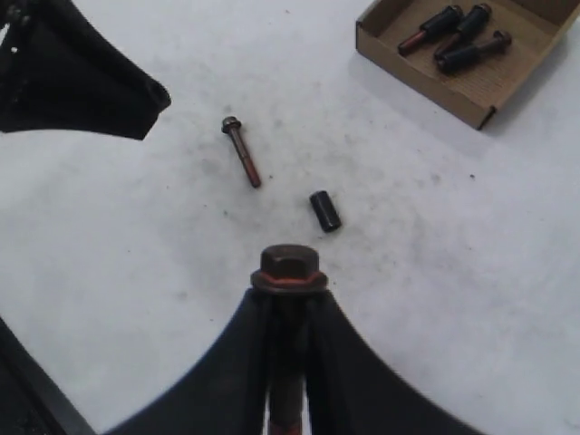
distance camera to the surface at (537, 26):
45.2 cm
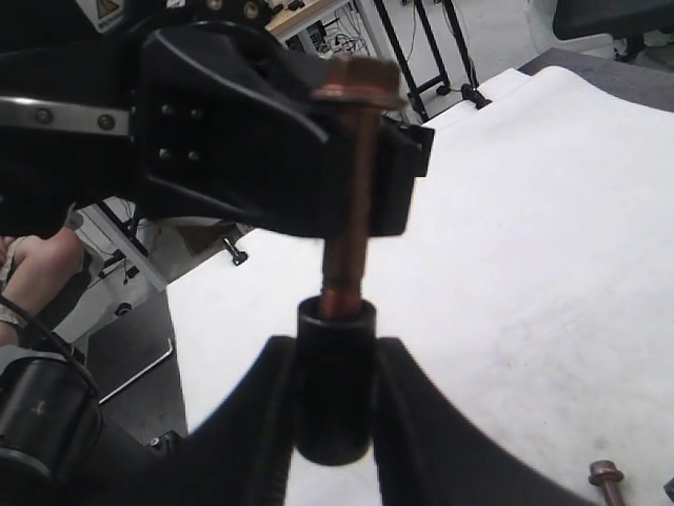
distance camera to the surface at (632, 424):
34.2 cm
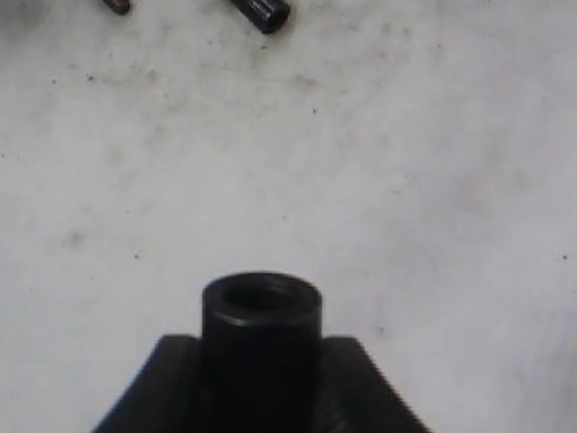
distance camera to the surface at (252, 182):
36.5 cm
